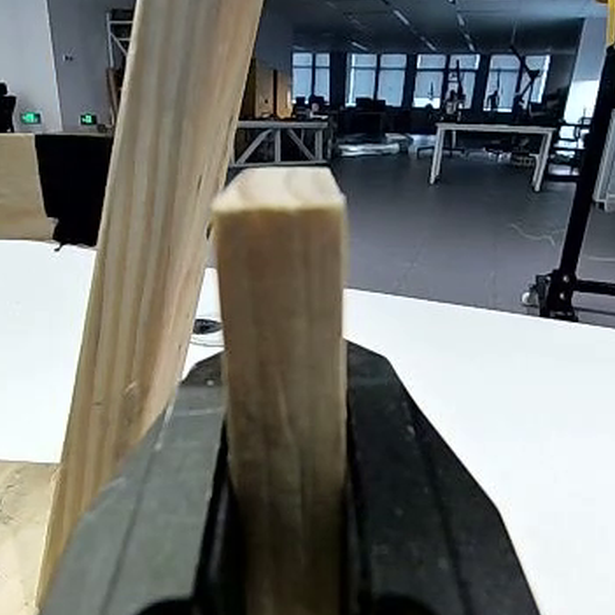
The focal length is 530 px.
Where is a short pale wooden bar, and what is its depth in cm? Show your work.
Pixel: (281, 409)
Edges: (228, 445), (346, 445)
Size in pixels = 346 - 228 = 118 px
Real size: about 1.4 cm
Depth = focal length * real size / size in pixels = 530 * 1.4 / 118 = 6.3 cm
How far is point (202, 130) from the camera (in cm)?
9.5
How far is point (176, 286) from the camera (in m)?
0.104
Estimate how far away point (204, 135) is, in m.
0.095
